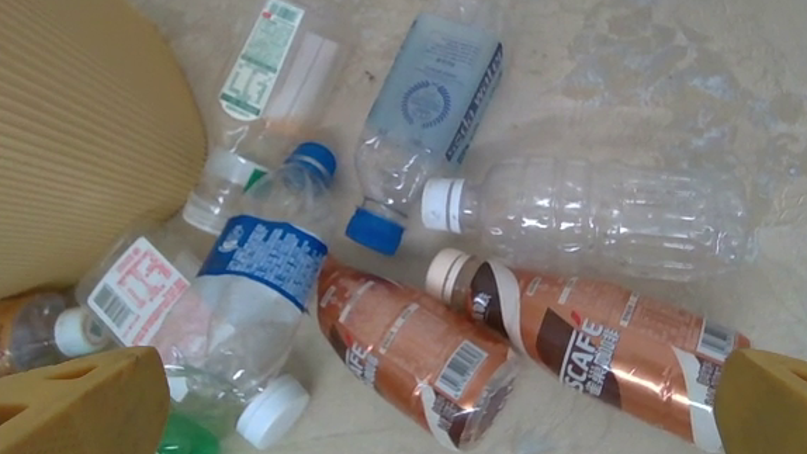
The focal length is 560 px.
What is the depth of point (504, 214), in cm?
28.9
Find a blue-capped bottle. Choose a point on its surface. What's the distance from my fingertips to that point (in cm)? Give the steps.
Where the fingertips would meet: pixel (440, 374), depth ≈ 9.4 cm
Blue-capped bottle: pixel (442, 80), depth ≈ 31.8 cm
Forward = object depth - fingertip depth = 31.8 - 9.4 = 22.4 cm
Right of the fingertips ≈ 0.2 cm
Down from the fingertips ≈ -8.8 cm
Distance = √(forward² + right² + down²) = √(22.4² + 0.2² + (-8.8)²) = 24.1 cm
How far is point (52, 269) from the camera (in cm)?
34.8
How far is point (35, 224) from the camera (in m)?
0.297
